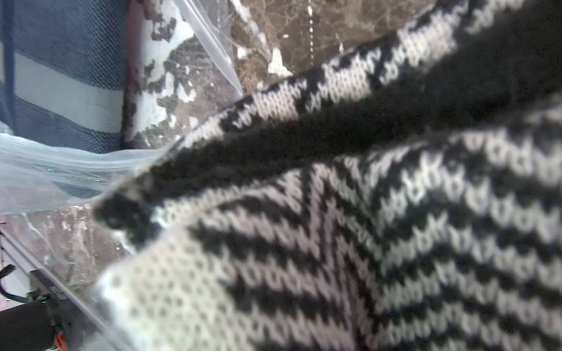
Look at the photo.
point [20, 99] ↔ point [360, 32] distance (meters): 0.265
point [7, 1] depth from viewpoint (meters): 0.228
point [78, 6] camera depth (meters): 0.200
